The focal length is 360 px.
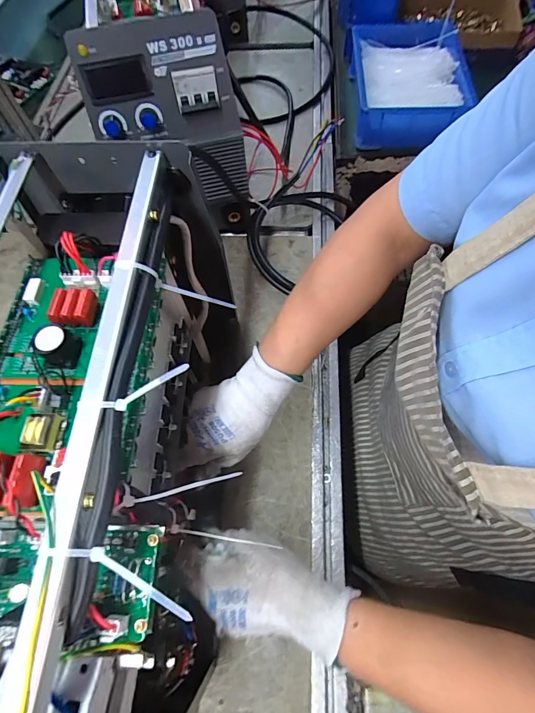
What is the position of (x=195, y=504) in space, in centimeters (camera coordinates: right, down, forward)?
(-9.1, 19.0, 46.6)

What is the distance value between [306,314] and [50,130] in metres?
0.77

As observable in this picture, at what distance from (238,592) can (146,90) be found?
56.8cm

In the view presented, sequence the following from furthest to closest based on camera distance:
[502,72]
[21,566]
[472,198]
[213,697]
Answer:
[502,72] → [213,697] → [472,198] → [21,566]

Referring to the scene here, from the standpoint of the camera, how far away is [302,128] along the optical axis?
80.9 cm

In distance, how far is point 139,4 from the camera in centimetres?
50.9

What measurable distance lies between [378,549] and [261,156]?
0.76 meters

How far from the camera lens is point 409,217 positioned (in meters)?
0.31

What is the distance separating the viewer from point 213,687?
0.39 m

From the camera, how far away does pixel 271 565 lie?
30.5 cm

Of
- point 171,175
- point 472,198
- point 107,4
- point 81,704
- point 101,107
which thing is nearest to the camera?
point 81,704

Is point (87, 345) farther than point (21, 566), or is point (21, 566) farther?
point (87, 345)

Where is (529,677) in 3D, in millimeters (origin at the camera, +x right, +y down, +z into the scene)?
(170, 210, 238)

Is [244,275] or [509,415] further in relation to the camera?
[244,275]

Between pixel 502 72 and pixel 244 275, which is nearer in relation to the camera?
pixel 244 275

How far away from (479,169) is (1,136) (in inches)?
40.10

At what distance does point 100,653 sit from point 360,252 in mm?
348

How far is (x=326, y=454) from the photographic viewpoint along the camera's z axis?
19.76 inches

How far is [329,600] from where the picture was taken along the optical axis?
0.948 ft

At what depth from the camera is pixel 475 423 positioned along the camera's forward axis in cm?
26.3

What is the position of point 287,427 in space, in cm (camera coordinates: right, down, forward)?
(2.8, 9.9, 50.8)

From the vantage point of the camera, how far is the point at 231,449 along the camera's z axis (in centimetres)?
36.8

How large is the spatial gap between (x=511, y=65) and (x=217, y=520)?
1140 mm
